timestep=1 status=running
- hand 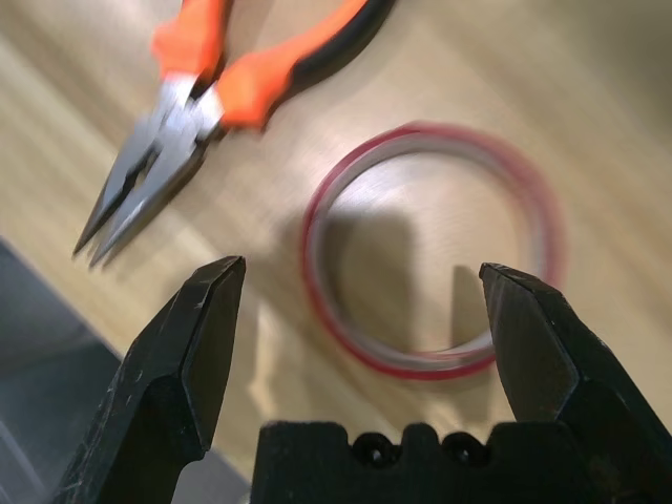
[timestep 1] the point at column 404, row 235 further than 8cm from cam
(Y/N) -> Y
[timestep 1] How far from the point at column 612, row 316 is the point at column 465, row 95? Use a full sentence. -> The Euclidean distance from the point at column 465, row 95 to the point at column 612, row 316 measures 9.4cm.
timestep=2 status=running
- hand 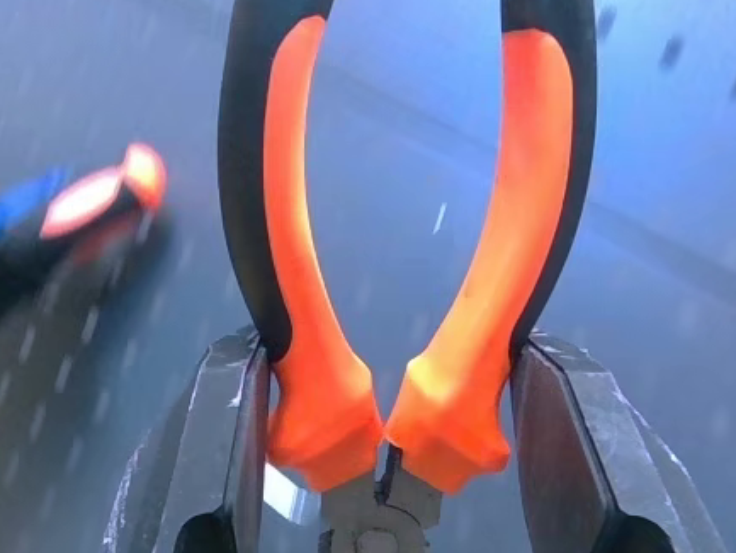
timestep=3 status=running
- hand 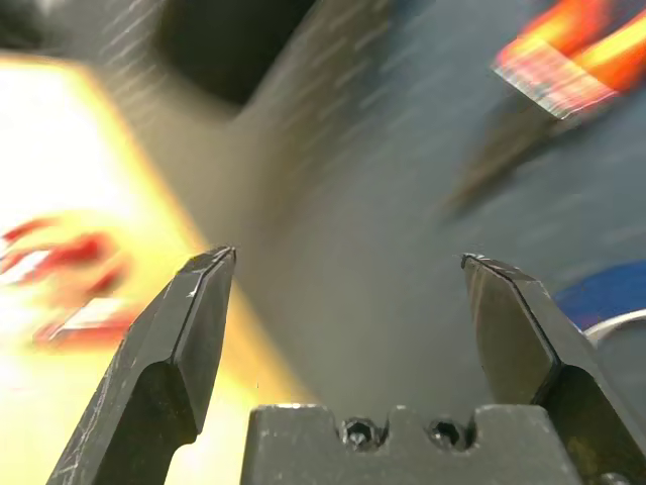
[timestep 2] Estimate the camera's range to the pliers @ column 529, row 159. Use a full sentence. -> From where the picture was taken, the pliers @ column 529, row 159 are about 11.5cm away.
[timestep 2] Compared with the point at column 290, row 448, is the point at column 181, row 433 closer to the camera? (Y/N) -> Y
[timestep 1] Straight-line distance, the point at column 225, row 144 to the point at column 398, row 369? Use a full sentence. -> Measured in 3D, the distance from the point at column 225, row 144 to the point at column 398, row 369 is 10.4cm.
